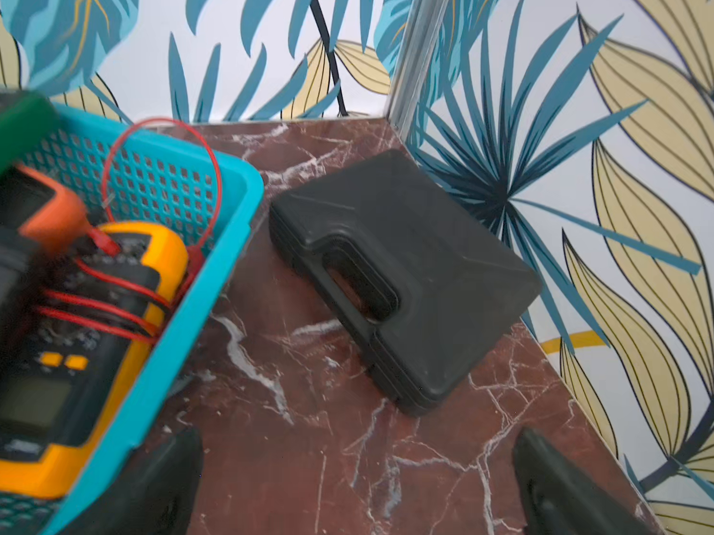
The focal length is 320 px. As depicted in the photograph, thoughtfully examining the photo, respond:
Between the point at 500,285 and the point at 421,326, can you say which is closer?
the point at 421,326

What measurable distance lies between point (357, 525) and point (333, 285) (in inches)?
6.80

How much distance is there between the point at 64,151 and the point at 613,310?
0.541 metres

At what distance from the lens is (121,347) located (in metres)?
0.180

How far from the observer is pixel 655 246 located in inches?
11.36

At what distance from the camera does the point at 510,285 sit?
316 mm

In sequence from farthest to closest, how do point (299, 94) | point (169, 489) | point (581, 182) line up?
point (299, 94), point (581, 182), point (169, 489)

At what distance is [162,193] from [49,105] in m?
0.092

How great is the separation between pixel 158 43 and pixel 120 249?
33.4 centimetres

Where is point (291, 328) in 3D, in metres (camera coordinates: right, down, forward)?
(-0.064, 0.055, 0.314)

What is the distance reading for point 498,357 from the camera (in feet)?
1.134

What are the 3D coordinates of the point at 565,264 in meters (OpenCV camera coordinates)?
(0.236, -0.004, 0.369)

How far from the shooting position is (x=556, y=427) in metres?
0.316

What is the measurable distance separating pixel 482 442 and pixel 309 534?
16.1 centimetres

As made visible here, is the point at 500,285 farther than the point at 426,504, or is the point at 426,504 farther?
the point at 500,285

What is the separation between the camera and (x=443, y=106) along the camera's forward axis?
0.506 m

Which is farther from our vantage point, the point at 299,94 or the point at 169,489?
the point at 299,94

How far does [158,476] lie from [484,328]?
258 millimetres

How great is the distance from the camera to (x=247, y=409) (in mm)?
268

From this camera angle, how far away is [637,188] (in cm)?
29.1

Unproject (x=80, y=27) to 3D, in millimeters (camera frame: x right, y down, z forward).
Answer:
(-316, -257, 358)

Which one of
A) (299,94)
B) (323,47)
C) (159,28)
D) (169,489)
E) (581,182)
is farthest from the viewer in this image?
(299,94)

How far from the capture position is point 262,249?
35.9 centimetres
